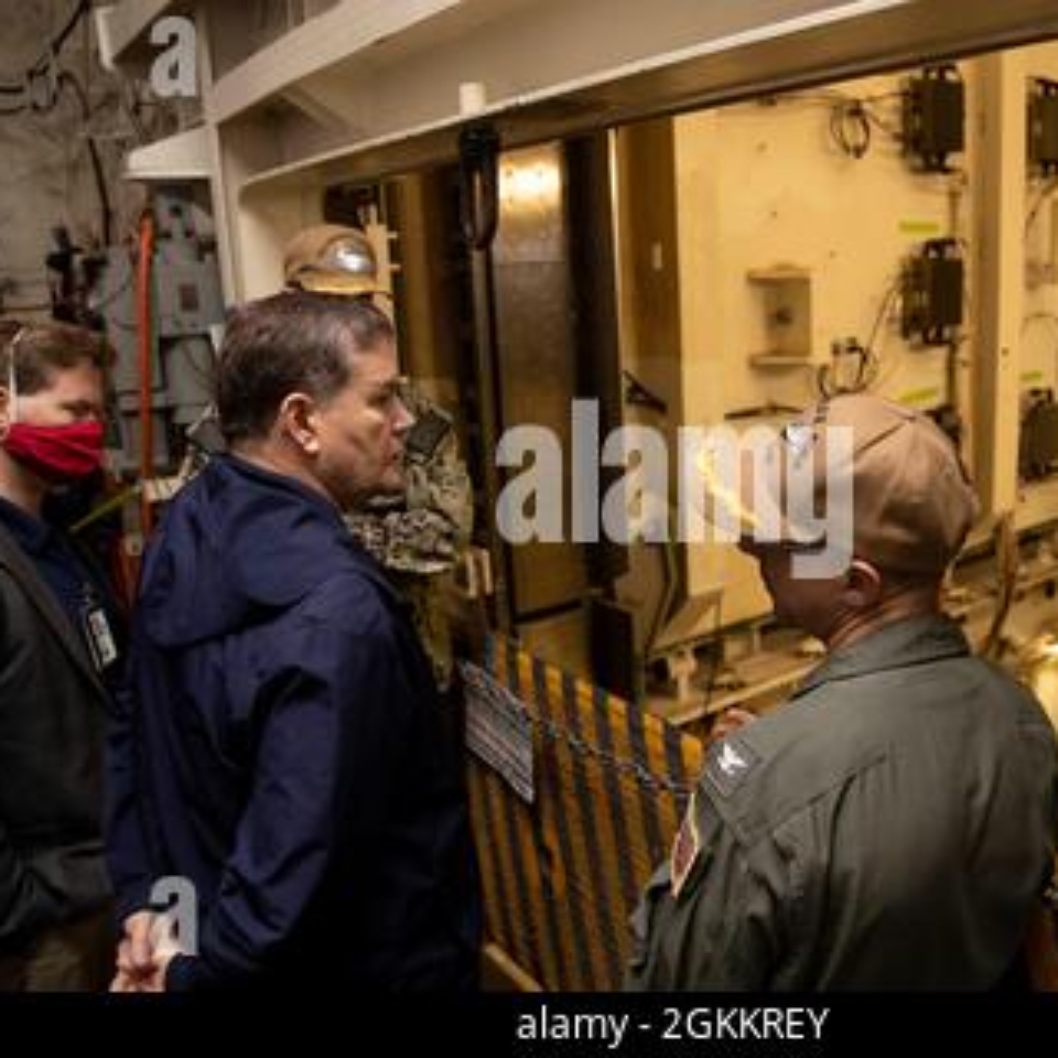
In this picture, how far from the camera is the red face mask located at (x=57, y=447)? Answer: 2.29 m
